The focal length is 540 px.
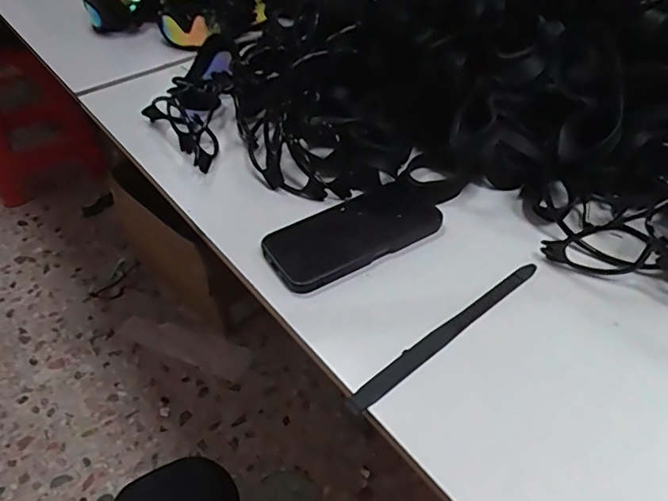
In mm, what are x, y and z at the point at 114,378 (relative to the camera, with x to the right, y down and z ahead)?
(-532, 311, 1300)

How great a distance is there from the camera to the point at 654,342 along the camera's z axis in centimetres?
41.7

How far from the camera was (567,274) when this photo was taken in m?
0.47

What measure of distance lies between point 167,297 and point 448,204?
1079mm

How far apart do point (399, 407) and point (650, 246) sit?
0.817 ft

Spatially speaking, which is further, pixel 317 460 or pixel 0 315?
pixel 0 315

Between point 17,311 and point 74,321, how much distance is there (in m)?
0.15

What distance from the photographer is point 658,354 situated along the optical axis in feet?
1.34

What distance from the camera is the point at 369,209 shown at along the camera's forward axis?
54.0 cm

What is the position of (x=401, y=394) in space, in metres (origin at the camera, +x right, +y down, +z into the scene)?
(0.049, 0.106, 0.393)

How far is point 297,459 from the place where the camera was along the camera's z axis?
1.15 metres

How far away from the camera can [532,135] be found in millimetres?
534

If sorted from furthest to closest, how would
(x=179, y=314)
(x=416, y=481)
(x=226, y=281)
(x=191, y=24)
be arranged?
(x=179, y=314)
(x=226, y=281)
(x=416, y=481)
(x=191, y=24)

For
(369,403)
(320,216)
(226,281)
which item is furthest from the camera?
(226,281)

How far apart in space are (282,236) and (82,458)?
92.4 centimetres

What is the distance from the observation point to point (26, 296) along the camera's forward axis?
151.7cm

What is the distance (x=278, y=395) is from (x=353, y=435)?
0.20 m

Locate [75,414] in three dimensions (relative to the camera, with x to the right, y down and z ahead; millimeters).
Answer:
(-601, 381, 1247)

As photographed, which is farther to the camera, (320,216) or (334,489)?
(334,489)

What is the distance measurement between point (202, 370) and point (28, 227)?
0.88m

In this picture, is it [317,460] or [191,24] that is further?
[317,460]

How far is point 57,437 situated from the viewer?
47.08 inches

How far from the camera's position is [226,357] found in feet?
4.34
